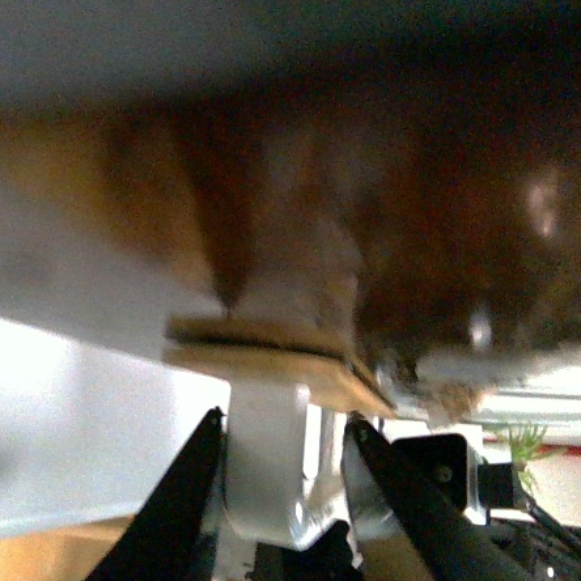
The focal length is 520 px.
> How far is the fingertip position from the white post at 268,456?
1.8cm.
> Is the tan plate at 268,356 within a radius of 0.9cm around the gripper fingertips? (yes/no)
No.
